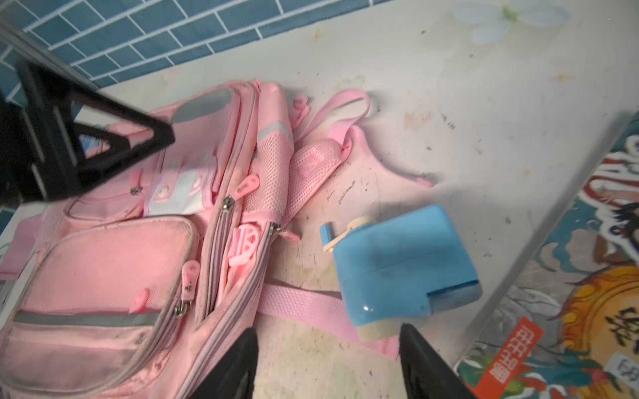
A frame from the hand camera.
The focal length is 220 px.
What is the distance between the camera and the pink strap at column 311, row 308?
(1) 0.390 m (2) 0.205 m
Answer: (2) 0.205 m
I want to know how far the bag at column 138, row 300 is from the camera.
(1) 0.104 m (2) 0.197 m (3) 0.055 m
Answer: (2) 0.197 m
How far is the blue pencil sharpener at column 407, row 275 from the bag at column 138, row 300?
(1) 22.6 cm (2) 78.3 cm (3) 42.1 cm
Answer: (1) 22.6 cm
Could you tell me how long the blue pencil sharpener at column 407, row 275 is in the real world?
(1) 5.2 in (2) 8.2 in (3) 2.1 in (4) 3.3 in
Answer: (4) 3.3 in
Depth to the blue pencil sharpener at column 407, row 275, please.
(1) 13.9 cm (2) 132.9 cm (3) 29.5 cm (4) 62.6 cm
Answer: (1) 13.9 cm
